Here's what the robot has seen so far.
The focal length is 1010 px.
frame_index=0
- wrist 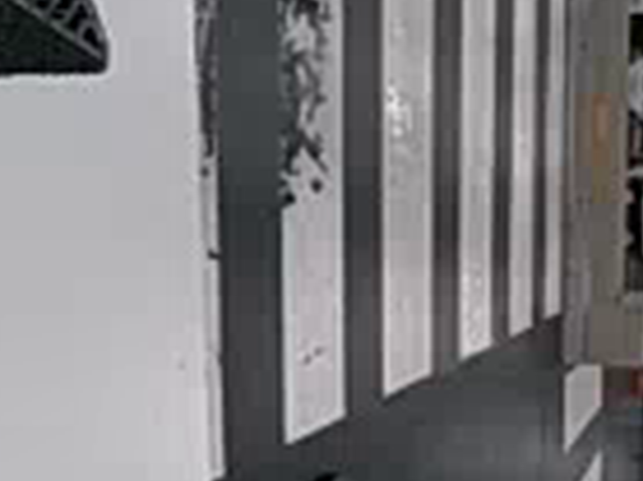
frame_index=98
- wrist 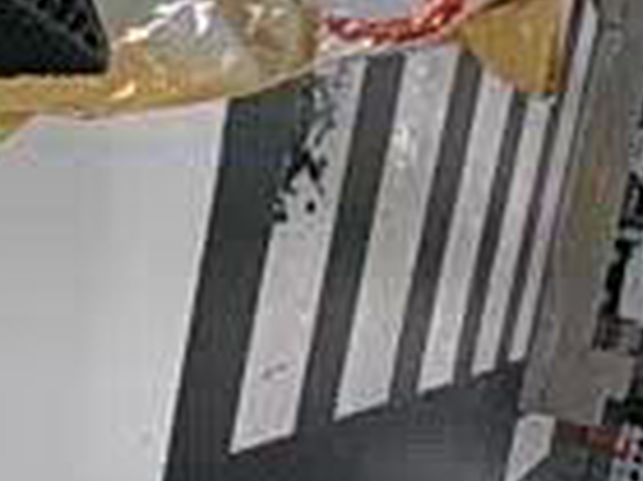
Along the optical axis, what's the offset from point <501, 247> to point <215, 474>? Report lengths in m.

-2.5m

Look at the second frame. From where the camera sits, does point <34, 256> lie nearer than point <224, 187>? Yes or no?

Yes

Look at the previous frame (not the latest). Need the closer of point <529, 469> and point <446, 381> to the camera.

Point <446, 381>

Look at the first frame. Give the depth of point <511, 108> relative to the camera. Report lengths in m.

5.0m

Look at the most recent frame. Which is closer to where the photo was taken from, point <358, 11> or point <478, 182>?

Point <358, 11>

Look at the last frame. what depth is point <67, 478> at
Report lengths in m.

0.7m

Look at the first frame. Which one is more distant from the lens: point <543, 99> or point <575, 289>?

Point <575, 289>

